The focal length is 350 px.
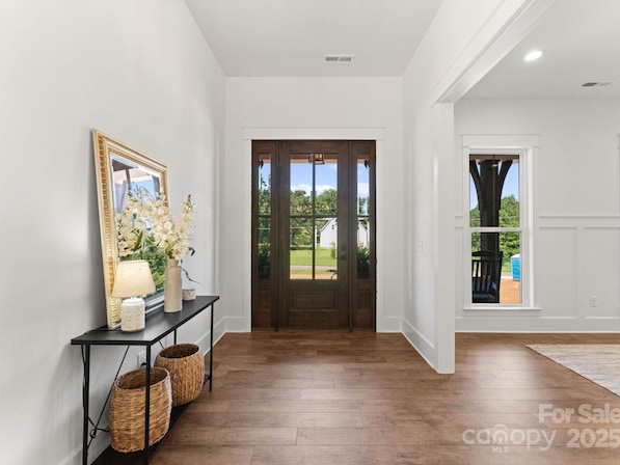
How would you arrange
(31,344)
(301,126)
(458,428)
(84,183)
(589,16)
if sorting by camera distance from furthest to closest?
1. (301,126)
2. (589,16)
3. (458,428)
4. (84,183)
5. (31,344)

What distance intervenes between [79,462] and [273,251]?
291 centimetres

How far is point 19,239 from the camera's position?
137cm

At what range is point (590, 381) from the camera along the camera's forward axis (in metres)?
2.87

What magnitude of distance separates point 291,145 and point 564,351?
3.75 metres

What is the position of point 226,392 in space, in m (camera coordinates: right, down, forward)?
(-0.62, 1.20, 2.65)

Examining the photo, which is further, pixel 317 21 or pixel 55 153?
pixel 317 21

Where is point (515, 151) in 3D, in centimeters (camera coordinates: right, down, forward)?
(262, -104, 448)

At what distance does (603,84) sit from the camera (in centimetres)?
398

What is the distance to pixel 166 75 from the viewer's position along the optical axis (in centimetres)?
266

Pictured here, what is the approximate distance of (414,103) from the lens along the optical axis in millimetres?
3775

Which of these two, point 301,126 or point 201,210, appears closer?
point 201,210

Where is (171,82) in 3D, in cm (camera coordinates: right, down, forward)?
(-107, -116, 275)

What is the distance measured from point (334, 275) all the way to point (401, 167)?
5.13ft

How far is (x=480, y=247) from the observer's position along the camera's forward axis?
14.7 feet

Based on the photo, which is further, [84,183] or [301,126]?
[301,126]

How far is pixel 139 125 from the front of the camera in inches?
89.6

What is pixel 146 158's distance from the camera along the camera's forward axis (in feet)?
7.50

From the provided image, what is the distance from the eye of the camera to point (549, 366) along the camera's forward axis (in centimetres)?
319

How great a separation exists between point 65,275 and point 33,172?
1.56 ft

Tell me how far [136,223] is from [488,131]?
4197 mm

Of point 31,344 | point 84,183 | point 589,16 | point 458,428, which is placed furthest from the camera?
point 589,16

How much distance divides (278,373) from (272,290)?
1.49 metres
